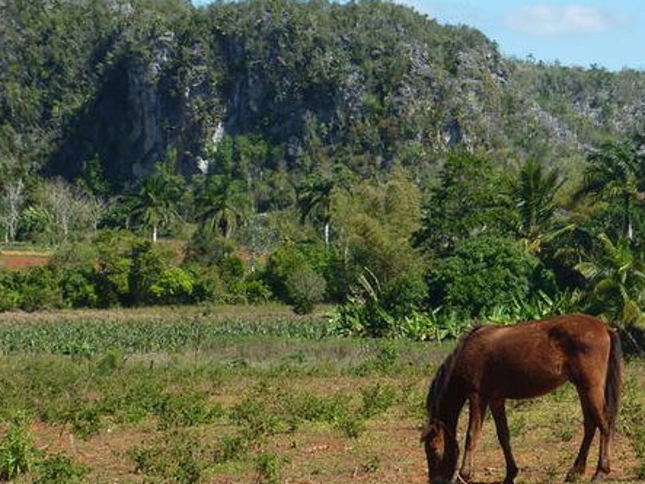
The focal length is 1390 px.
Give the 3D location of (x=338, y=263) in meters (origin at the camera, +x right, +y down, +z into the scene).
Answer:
(0.76, 0.98, 64.54)

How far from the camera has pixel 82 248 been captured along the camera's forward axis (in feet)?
244

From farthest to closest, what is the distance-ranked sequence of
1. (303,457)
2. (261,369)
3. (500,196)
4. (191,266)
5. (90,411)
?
(191,266), (500,196), (261,369), (90,411), (303,457)

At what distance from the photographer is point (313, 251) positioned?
68.9 meters

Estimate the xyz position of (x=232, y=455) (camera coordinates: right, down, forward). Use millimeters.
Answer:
(-1061, 2515, 16452)

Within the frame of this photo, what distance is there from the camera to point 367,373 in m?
29.8

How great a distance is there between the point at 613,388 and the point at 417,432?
5739 millimetres

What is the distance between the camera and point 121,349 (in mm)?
46053

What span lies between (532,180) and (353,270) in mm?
9507

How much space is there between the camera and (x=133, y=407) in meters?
21.8

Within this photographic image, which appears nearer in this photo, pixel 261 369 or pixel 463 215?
pixel 261 369

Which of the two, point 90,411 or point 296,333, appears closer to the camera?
point 90,411

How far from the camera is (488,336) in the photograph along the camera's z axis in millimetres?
13927

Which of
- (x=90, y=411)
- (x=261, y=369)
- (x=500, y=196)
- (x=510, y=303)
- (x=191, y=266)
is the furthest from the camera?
(x=191, y=266)

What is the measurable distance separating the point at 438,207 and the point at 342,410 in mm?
41237

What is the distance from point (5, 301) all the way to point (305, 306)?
14.9m

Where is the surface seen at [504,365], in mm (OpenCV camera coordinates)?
(1822, 1231, 13840)

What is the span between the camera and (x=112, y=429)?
2052cm

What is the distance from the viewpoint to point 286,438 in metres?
18.7

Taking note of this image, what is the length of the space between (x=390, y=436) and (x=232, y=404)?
549 centimetres

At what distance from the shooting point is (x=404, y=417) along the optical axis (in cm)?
2117

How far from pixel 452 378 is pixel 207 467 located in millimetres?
3486

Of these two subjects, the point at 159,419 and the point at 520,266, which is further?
the point at 520,266
